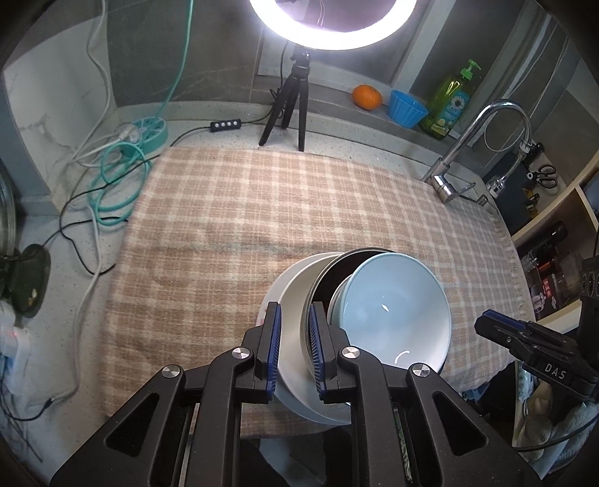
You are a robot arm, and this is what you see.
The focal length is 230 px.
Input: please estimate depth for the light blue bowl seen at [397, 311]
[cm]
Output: About 15.5cm.
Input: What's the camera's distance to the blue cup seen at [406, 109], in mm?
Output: About 445mm.
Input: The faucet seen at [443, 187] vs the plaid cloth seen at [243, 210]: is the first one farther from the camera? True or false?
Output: True.
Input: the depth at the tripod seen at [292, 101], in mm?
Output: About 402mm.
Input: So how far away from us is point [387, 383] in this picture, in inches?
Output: About 2.4in.
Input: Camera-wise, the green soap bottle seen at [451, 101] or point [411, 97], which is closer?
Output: The green soap bottle seen at [451, 101].
